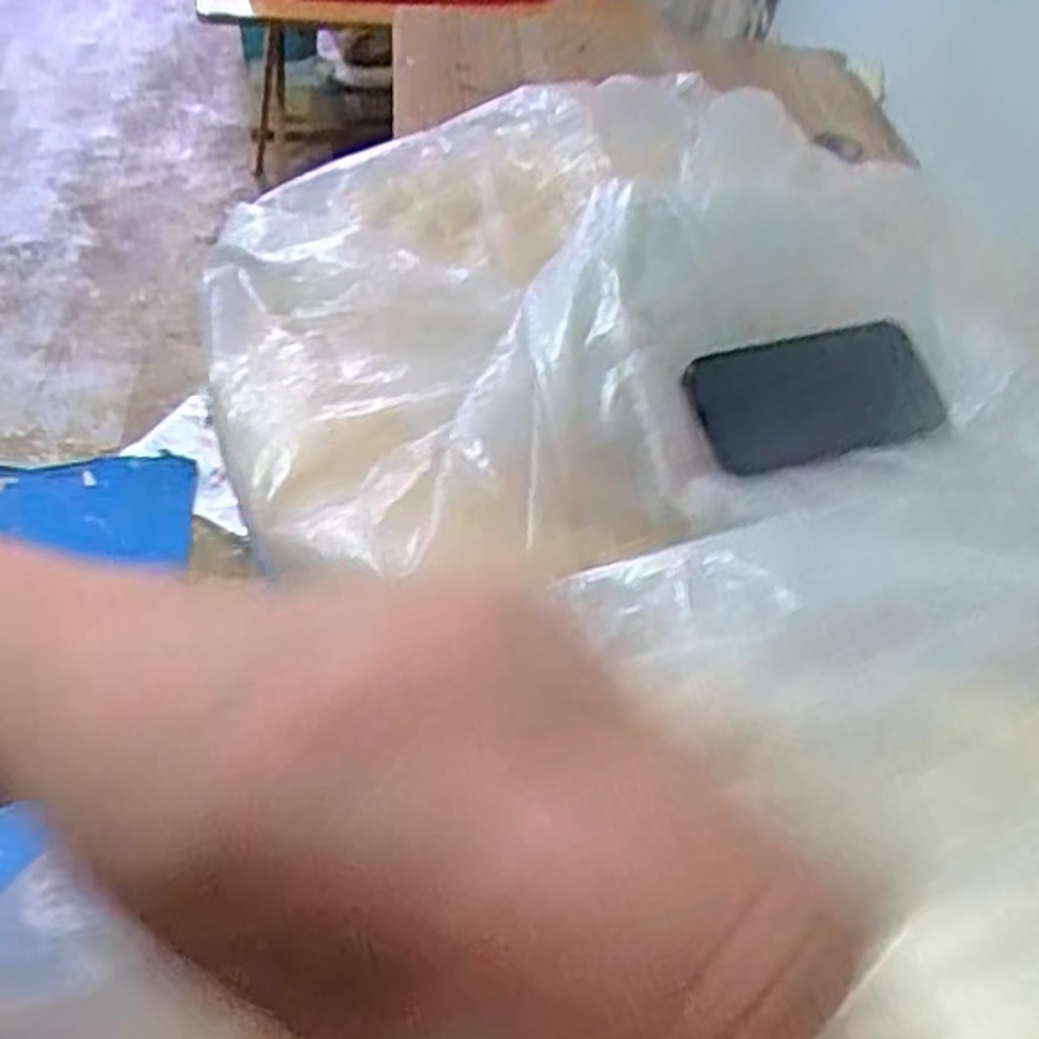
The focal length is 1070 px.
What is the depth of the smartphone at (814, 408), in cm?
61.2
